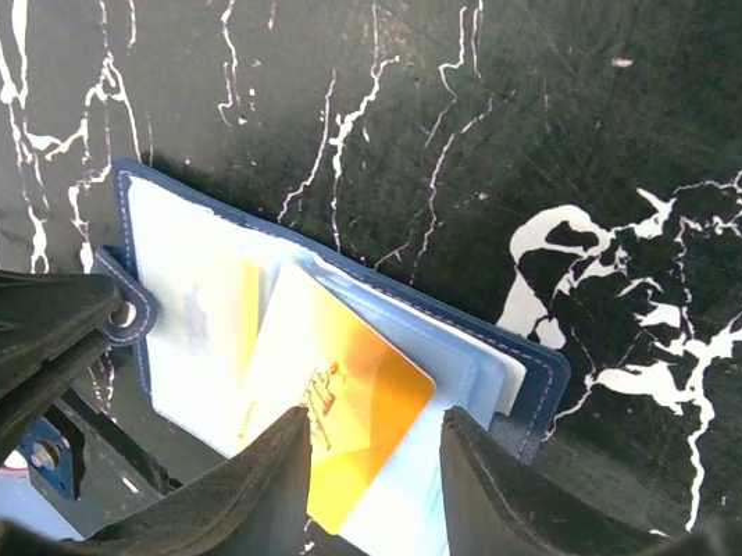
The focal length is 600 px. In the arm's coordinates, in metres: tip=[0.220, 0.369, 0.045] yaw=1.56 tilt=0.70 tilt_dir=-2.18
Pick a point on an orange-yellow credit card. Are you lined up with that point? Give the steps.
Orange-yellow credit card: at (325, 367)
Where the gripper would land if lowered straight down: (394, 375)
Error right in the picture ≈ -0.023 m
Error up in the picture ≈ -0.004 m
Picture right, in the arm's axes = (cos(yaw), sin(yaw)) = (cos(1.56), sin(1.56)) = (0.011, 1.000)
Picture up, in the arm's axes = (-sin(yaw), cos(yaw)) = (-1.000, 0.011)
Move = error right × picture right + error up × picture up = -0.023 × (0.011, 1.000) + (-0.004) × (-1.000, 0.011) = (0.004, -0.023) m
Target = tip + move = (0.220, 0.369) + (0.004, -0.023) = (0.224, 0.346) m
Distance to move = √(0.004² + (-0.023)²) = 0.023 m
Lined up (within 0.02 m)? 0.023 ≥ 0.02, so no
